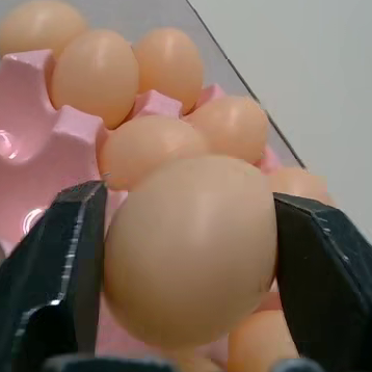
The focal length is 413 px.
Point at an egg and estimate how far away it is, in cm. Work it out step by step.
Position in the image: (191, 252)
Edge pixels: (190, 159), (190, 347)
Apparent size = 347 - 159 = 188 px
Actual size ≈ 4.0 cm
Distance = focal length * actual size / apparent size = 413 * 4.0 / 188 = 8.8 cm
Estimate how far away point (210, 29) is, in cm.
33.2
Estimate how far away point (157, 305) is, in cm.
8.1
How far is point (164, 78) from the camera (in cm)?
20.5
